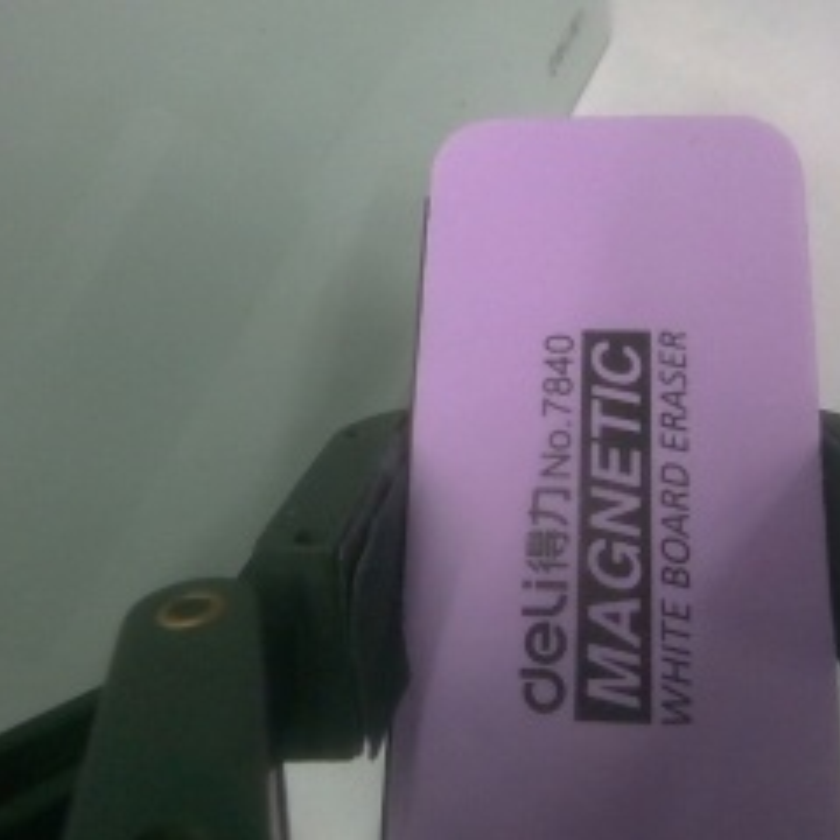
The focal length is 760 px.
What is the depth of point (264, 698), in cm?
5.7
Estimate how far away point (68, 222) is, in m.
0.09
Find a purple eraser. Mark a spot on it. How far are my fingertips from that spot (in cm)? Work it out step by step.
Where the fingertips would meet: at (597, 470), depth ≈ 11.4 cm
Purple eraser: at (617, 712), depth ≈ 8.3 cm
Forward = object depth - fingertip depth = 8.3 - 11.4 = -3.1 cm
Right of the fingertips ≈ 0.0 cm
Down from the fingertips ≈ 2.5 cm
Distance = sqrt(forward^2 + right^2 + down^2) = sqrt((-3.1)^2 + 0.0^2 + 2.5^2) = 4.0 cm
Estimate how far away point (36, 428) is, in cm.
9.1
